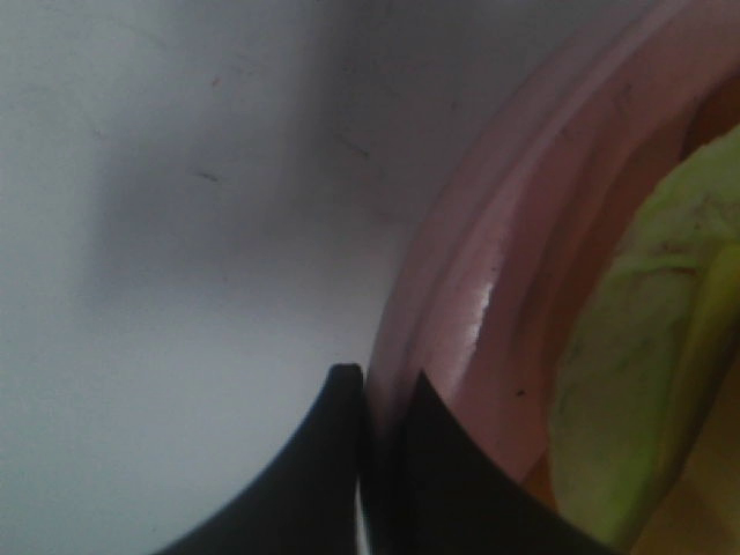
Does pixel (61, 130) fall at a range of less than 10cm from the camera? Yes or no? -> no
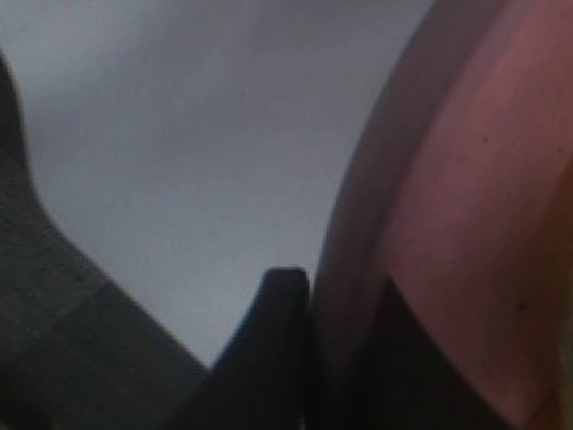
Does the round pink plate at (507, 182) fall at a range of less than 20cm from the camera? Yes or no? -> yes
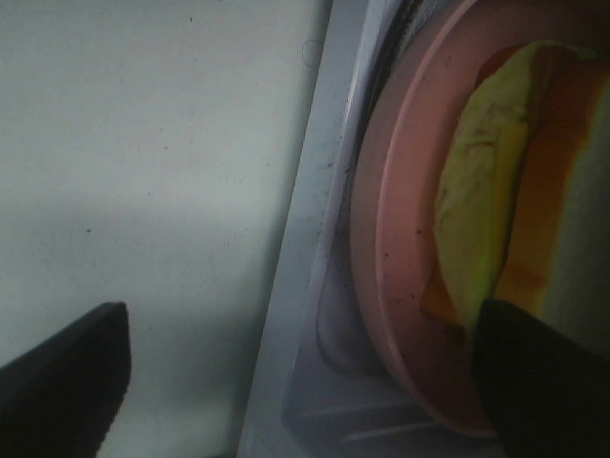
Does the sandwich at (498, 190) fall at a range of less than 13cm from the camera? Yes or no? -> no
